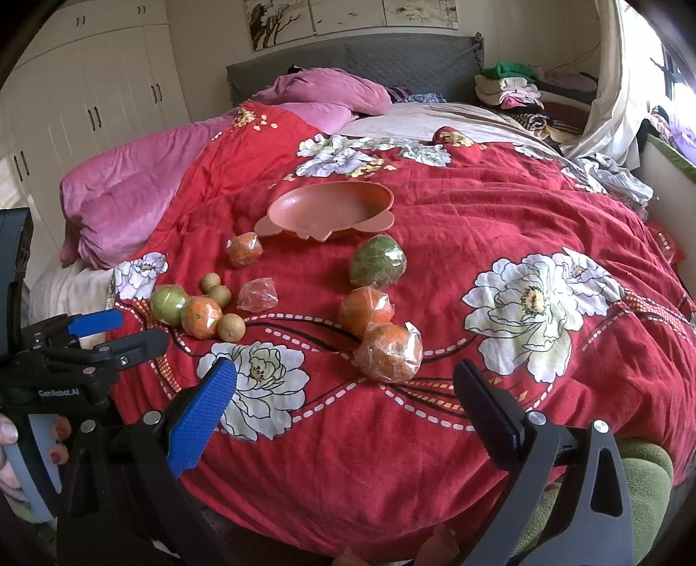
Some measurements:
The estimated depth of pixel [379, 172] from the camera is 39.0 centimetres.
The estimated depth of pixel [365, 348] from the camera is 16.7 centimetres.
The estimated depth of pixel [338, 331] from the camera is 21.2 centimetres.
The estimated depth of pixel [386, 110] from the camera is 104.1 centimetres.
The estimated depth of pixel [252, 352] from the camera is 19.7 centimetres.
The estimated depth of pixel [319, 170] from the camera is 43.5 centimetres.
